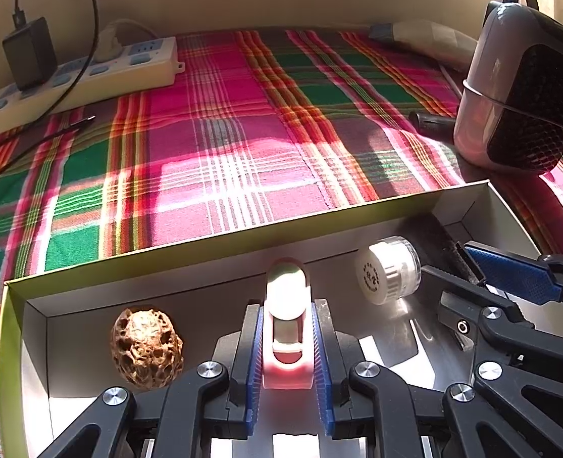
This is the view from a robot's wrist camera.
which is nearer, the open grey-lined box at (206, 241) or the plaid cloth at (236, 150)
open grey-lined box
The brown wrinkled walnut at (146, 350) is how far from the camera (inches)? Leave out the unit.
3.6
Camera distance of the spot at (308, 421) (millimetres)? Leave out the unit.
103
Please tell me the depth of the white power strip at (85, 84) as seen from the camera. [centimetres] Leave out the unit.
21.6
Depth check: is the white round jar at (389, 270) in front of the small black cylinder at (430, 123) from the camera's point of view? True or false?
True.
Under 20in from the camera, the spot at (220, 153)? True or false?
True.
